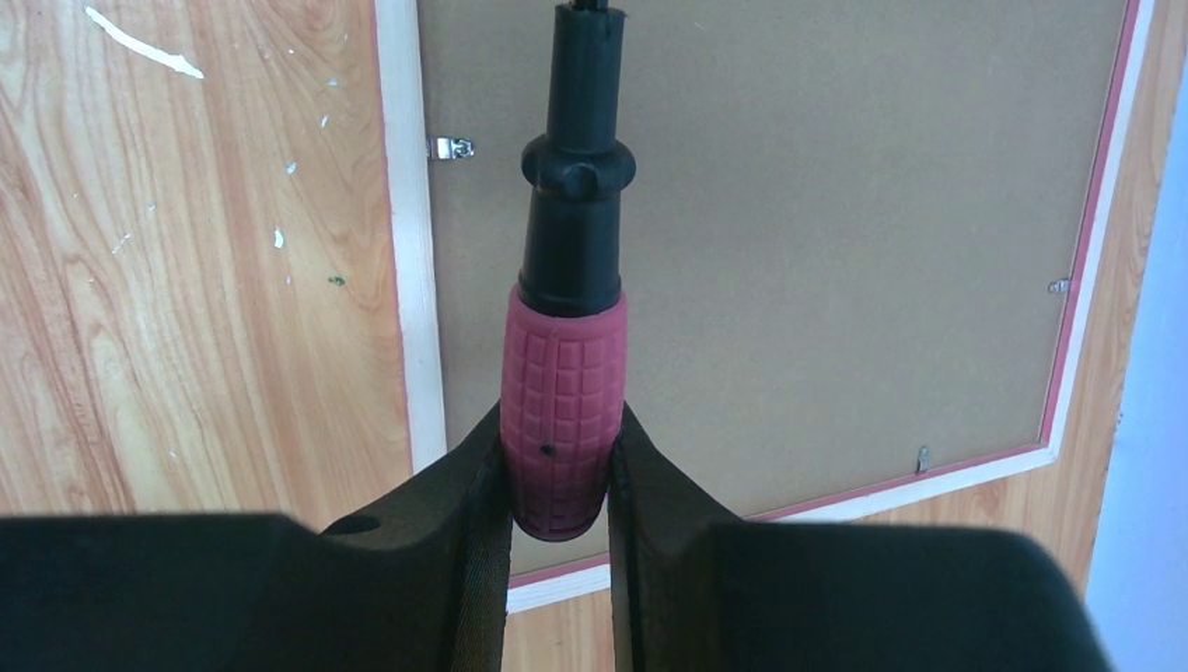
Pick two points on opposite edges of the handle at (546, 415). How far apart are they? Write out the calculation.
Physical size: about 2.1 cm
Endpoints: (501, 413), (621, 419)
Size in the image = sqrt((621 - 501)^2 + (419 - 413)^2) = 120 px
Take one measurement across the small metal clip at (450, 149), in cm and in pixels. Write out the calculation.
Physical size: about 1.7 cm
Endpoints: (427, 149), (474, 149)
Size in the image = 474 - 427 = 47 px
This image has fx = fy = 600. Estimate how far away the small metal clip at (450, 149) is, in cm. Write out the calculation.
Depth = focal length * physical size / size in the image = 600 * 1.7 / 47 = 21.7 cm
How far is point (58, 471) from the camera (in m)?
0.213
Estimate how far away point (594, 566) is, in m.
0.296
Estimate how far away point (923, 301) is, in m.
0.345
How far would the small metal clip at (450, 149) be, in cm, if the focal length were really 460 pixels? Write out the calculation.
Depth = focal length * physical size / size in the image = 460 * 1.7 / 47 = 16.6 cm
